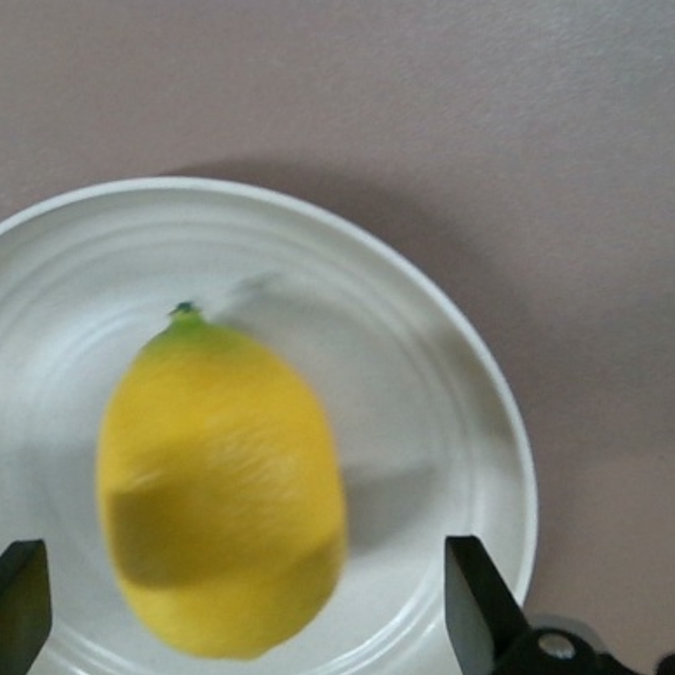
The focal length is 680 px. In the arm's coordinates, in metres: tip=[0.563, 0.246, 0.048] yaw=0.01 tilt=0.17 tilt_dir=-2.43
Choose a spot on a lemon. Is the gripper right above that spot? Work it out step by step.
Lemon: at (220, 481)
Where the gripper would land: (248, 547)
Error right in the picture ≈ -0.005 m
Error up in the picture ≈ 0.020 m
Picture right, in the arm's axes = (cos(yaw), sin(yaw)) = (cos(0.01), sin(0.01)) = (1.000, 0.010)
Picture up, in the arm's axes = (-sin(yaw), cos(yaw)) = (-0.010, 1.000)
Move = error right × picture right + error up × picture up = -0.005 × (1.000, 0.010) + 0.020 × (-0.010, 1.000) = (-0.005, 0.020) m
Target = tip + move = (0.563, 0.246) + (-0.005, 0.020) = (0.558, 0.266) m
Length of the move = √((-0.005)² + 0.020²) = 0.021 m
Lined up (within 0.02 m)? 0.021 ≥ 0.02, so no
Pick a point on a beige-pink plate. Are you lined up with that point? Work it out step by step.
Beige-pink plate: at (428, 387)
Where the gripper would land: (248, 547)
Error right in the picture ≈ 0.046 m
Error up in the picture ≈ 0.025 m
Picture right, in the arm's axes = (cos(yaw), sin(yaw)) = (cos(0.01), sin(0.01)) = (1.000, 0.010)
Picture up, in the arm's axes = (-sin(yaw), cos(yaw)) = (-0.010, 1.000)
Move = error right × picture right + error up × picture up = 0.046 × (1.000, 0.010) + 0.025 × (-0.010, 1.000) = (0.046, 0.025) m
Target = tip + move = (0.563, 0.246) + (0.046, 0.025) = (0.609, 0.271) m
Length of the move = √(0.046² + 0.025²) = 0.052 m
Lined up (within 0.02 m)? 0.052 ≥ 0.02, so no
